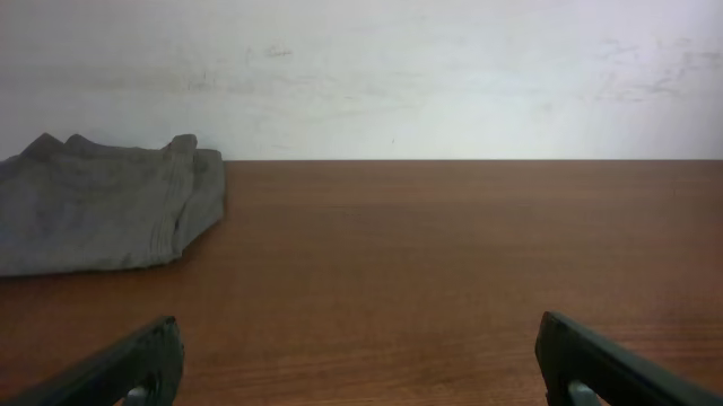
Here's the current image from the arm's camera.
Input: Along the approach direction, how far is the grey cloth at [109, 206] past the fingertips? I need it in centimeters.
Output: About 30.1 cm.
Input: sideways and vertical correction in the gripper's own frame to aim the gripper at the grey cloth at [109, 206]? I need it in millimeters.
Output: Left: 290 mm, down: 114 mm.
